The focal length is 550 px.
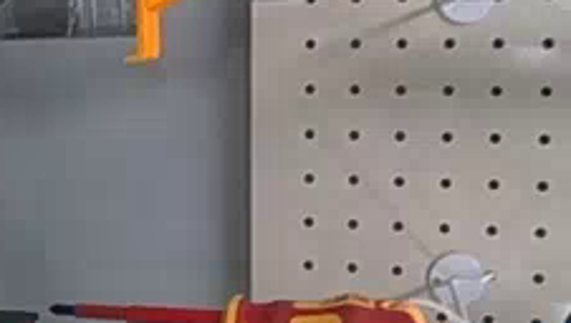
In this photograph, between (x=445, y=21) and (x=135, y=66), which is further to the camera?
(x=135, y=66)

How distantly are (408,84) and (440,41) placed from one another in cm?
3.3

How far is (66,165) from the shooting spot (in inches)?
16.89

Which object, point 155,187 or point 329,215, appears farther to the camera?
point 155,187

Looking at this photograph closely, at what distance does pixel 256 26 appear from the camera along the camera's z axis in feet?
1.17

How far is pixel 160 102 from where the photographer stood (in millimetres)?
407

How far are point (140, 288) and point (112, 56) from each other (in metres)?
0.18

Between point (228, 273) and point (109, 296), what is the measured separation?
9.9 centimetres

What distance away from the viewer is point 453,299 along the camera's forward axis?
352mm

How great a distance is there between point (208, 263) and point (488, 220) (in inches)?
7.97

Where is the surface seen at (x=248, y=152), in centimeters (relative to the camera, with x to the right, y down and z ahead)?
(-2.6, -0.7, 39.9)

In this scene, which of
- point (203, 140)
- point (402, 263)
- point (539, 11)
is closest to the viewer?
point (539, 11)

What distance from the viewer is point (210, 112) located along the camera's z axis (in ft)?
1.31

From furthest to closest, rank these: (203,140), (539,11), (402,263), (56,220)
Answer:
(56,220) → (203,140) → (402,263) → (539,11)

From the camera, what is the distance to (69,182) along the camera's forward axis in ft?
1.41

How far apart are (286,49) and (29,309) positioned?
0.30 metres

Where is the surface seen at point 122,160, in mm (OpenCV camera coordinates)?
(-123, -2, 419)

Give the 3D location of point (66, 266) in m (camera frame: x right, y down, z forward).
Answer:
(-0.171, 0.082, 0.441)

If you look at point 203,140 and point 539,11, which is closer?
point 539,11

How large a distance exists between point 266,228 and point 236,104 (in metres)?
0.09

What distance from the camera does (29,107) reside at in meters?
0.43

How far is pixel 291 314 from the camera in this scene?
27.7 cm

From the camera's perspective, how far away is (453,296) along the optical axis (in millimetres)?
352
